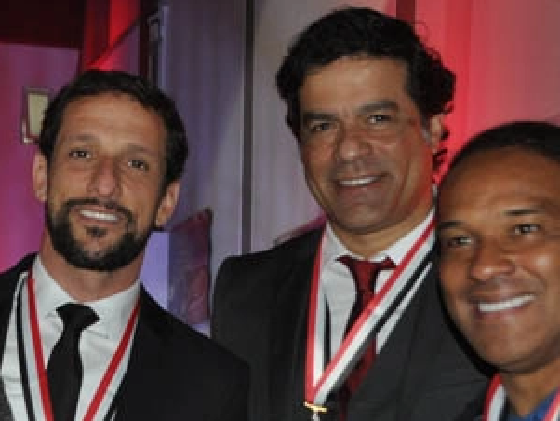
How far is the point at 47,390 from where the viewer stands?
6.97 feet

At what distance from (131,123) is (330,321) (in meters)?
0.69

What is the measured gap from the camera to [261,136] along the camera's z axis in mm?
6977

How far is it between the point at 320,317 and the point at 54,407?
27.3 inches

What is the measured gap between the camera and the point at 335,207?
2449mm

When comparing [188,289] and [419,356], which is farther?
[188,289]

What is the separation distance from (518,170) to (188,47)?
675 centimetres

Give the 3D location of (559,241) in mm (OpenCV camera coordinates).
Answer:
(479, 57, 1776)

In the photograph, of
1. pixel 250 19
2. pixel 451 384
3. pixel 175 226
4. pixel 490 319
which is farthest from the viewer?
pixel 175 226

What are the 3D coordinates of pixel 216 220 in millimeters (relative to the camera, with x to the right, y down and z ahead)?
(-498, 81, 7679)

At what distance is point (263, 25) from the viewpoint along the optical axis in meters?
6.98

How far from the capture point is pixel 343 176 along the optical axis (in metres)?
2.44

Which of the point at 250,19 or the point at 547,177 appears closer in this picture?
the point at 547,177

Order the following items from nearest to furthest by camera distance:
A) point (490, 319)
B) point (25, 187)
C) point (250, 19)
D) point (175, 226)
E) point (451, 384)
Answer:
point (490, 319), point (451, 384), point (250, 19), point (175, 226), point (25, 187)

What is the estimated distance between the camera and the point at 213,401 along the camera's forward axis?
222cm

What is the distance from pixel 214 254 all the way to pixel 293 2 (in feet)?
6.90

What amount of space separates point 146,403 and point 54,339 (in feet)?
0.97

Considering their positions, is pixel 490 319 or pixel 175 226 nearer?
pixel 490 319

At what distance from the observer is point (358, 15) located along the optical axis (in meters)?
2.59

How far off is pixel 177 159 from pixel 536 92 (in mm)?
2081

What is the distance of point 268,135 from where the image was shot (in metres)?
6.85

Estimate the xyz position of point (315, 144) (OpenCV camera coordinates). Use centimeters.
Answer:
(9, -16, 254)

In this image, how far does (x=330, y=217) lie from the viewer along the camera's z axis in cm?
250
